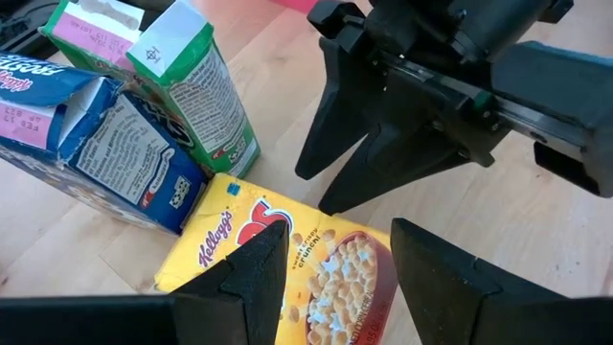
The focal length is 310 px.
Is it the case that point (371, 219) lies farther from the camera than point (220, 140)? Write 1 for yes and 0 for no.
1
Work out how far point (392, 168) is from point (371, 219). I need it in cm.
Measured in 3D, the distance from point (392, 168) to point (371, 219) is 7.5cm.
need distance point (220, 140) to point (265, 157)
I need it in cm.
Measured in 3D, the distance from point (220, 140) to point (265, 157) is 5.9cm.
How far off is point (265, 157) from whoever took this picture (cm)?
The distance from the camera to point (265, 157) comes out to 24.0cm.
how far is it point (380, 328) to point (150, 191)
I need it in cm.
The distance from point (380, 328) to point (150, 191) is 13.5cm.
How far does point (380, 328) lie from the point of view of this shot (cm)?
The depth of point (380, 328) is 14.9cm.
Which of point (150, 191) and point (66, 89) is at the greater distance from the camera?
Of point (150, 191) and point (66, 89), the more remote from the camera is point (150, 191).
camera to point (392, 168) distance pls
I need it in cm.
The camera sees point (392, 168) at a depth of 14.5cm.
